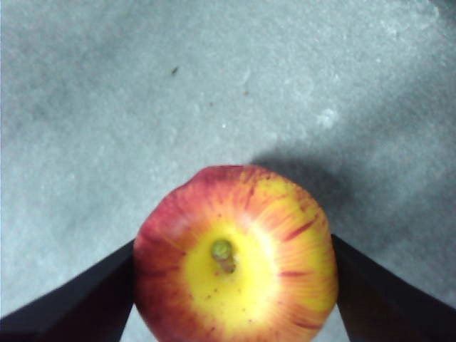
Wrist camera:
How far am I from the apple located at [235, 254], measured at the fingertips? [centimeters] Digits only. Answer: 3.0
